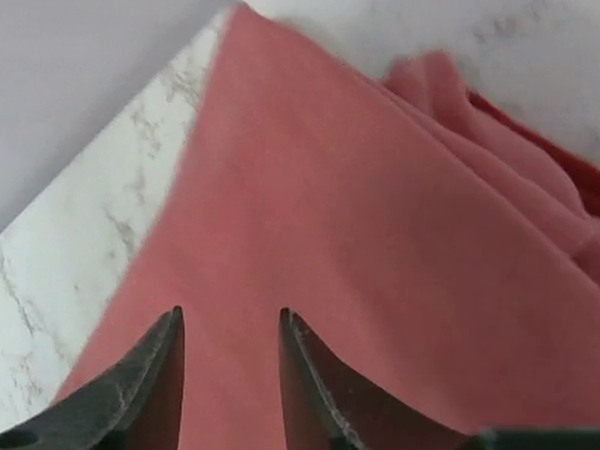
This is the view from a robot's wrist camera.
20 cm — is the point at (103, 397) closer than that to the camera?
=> Yes
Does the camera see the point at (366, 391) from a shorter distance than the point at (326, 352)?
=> Yes
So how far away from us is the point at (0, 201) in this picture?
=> 45.8 cm
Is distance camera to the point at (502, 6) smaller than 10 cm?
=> No
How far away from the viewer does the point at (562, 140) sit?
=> 22.7 cm
